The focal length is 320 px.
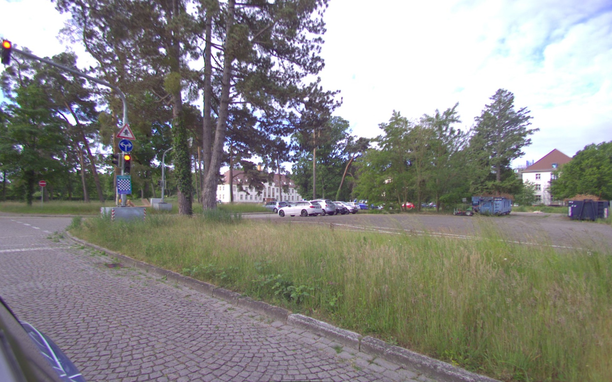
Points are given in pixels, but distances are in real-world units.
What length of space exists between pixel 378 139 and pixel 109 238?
27774 millimetres

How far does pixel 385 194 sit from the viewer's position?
33495mm

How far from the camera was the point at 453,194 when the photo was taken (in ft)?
94.0

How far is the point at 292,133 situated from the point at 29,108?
3408 cm

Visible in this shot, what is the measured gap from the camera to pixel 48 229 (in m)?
16.4

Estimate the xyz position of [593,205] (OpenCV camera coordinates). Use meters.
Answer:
(22.50, 1.14, 24.46)

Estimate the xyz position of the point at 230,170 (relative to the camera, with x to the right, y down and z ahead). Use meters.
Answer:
(-10.70, -2.82, 48.21)

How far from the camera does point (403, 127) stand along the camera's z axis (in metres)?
30.8

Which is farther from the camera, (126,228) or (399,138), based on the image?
(399,138)

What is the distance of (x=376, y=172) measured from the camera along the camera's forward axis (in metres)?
32.3

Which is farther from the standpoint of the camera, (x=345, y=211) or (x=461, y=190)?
(x=345, y=211)

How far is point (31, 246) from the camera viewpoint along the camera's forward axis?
405 inches

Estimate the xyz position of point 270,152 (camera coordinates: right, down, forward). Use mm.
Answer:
(-2178, -2573, 22652)

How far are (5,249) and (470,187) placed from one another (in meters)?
30.0

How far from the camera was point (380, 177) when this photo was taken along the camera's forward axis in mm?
29881

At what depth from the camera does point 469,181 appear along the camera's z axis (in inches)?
1200

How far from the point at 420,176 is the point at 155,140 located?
3458 centimetres

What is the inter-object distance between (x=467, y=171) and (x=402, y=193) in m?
7.84

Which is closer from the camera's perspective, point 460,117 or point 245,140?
point 245,140

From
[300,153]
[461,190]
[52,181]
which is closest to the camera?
[300,153]

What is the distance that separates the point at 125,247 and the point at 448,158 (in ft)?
90.2

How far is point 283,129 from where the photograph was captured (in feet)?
70.4

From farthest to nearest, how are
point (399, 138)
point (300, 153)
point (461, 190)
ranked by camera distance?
point (399, 138)
point (461, 190)
point (300, 153)
